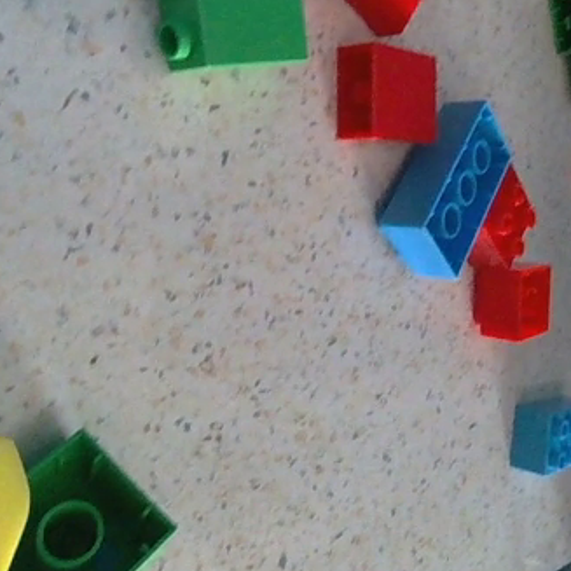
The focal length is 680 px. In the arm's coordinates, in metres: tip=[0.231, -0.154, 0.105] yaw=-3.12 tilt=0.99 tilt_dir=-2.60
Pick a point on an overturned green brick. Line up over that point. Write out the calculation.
Overturned green brick: at (77, 531)
Where the gripper would land: (23, 366)
Gap right in the image ≈ 0.002 m
Gap up in the image ≈ -0.034 m
Image right, in the arm's axes = (cos(yaw), sin(yaw)) = (cos(-3.12), sin(-3.12)) = (-1.000, -0.022)
Image up, in the arm's axes = (-sin(yaw), cos(yaw)) = (0.022, -1.000)
Move = gap right × image right + gap up × image up = 0.002 × (-1.000, -0.022) + (-0.034) × (0.022, -1.000) = (-0.003, 0.034) m
Target = tip + move = (0.231, -0.154) + (-0.003, 0.034) = (0.228, -0.120) m
Distance to move = √((-0.003)² + 0.034²) = 0.034 m
Lined up before the move (within 0.02 m)? 0.034 ≥ 0.02, so no
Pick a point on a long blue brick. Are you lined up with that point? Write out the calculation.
Long blue brick: at (451, 182)
Where the gripper would land: (23, 366)
Gap right in the image ≈ 0.148 m
Gap up in the image ≈ 0.043 m
Image right, in the arm's axes = (cos(yaw), sin(yaw)) = (cos(-3.12), sin(-3.12)) = (-1.000, -0.022)
Image up, in the arm's axes = (-sin(yaw), cos(yaw)) = (0.022, -1.000)
Move = gap right × image right + gap up × image up = 0.148 × (-1.000, -0.022) + 0.043 × (0.022, -1.000) = (-0.147, -0.046) m
Target = tip + move = (0.231, -0.154) + (-0.147, -0.046) = (0.084, -0.200) m
Distance to move = √((-0.147)² + (-0.046)²) = 0.154 m
Lined up (within 0.02 m)? 0.154 ≥ 0.02, so no
